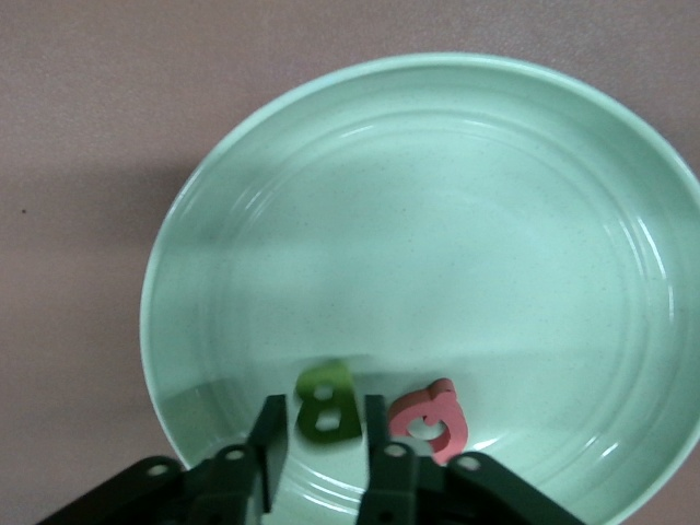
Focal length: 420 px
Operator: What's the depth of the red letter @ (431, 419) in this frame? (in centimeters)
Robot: approximately 16.9 cm
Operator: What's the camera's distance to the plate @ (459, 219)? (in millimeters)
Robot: approximately 151 mm
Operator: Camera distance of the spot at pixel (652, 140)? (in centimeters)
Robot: approximately 11.8 cm
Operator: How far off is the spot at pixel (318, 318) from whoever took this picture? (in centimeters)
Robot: approximately 16.4 cm
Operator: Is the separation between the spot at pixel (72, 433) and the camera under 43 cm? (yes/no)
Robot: yes
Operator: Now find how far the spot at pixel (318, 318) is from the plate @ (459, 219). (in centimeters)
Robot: approximately 6.5 cm
